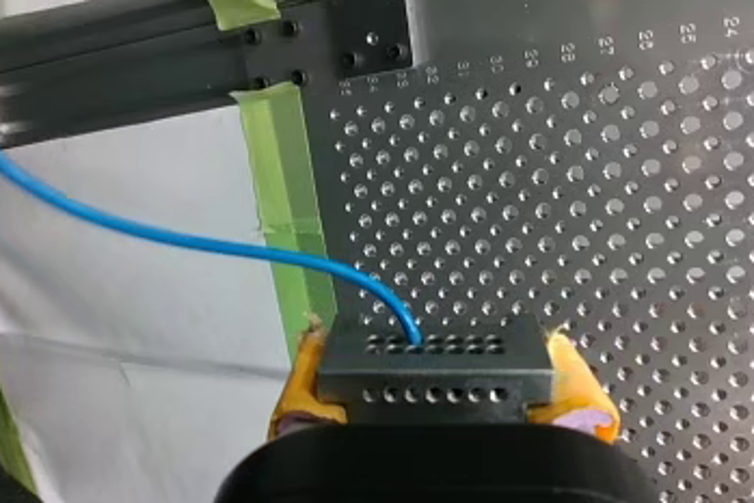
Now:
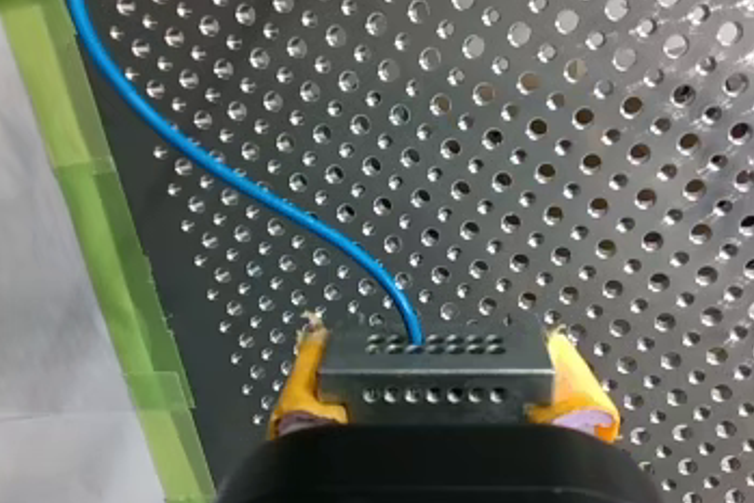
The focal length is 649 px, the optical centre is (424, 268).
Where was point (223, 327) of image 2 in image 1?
out of view
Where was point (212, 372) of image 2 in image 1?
out of view
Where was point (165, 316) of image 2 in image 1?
out of view
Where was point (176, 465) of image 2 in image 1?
out of view
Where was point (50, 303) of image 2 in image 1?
out of view
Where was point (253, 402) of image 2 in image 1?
out of view
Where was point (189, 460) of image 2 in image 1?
out of view
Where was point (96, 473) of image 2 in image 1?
out of view
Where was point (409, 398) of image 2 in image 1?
moved
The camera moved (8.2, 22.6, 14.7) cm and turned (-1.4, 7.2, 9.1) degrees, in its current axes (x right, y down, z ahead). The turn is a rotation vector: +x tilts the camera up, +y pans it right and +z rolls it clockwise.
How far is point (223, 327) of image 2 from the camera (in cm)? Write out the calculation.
Same point in image 1: out of view, so can't triangulate
Estimated depth ≈ 36.9 cm
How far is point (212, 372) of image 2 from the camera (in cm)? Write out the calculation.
Same point in image 1: out of view, so can't triangulate
Estimated depth ≈ 38.0 cm
